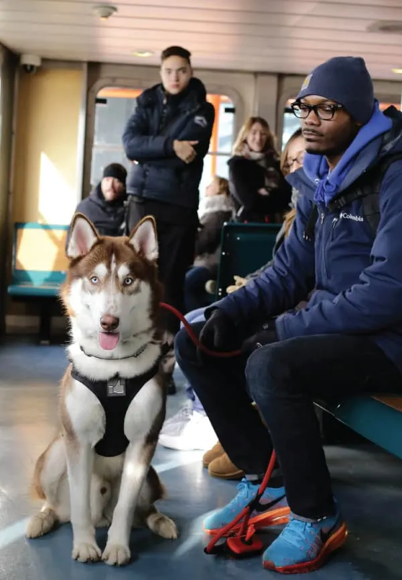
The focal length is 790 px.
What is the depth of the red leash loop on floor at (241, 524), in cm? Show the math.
Edges: (275, 454), (205, 553)
Physical size ≈ 40.3 cm
Size in pixels = √((275 - 205)² + (553 - 454)²) = 121 px
Depth = focal length × physical size / size in pixels = 790 × 40.3 / 121 = 263.1 cm
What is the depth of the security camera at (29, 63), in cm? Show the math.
Edges: (20, 63), (41, 63)
Physical size ≈ 21.2 cm
Size in pixels = 41 - 20 = 21 px
Depth = focal length × physical size / size in pixels = 790 × 21.2 / 21 = 797.5 cm
